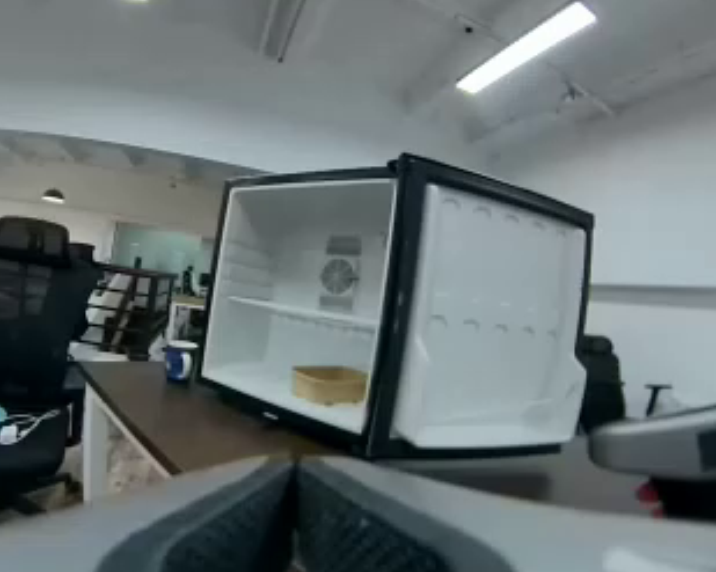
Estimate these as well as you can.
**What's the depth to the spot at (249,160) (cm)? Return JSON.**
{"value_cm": 320.8}

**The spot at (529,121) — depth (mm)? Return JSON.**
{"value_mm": 3691}

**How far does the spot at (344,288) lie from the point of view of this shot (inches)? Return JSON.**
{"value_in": 31.9}

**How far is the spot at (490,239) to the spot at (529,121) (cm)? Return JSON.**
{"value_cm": 399.8}

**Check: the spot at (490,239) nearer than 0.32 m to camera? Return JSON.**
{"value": false}

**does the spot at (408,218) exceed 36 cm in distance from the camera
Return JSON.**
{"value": true}

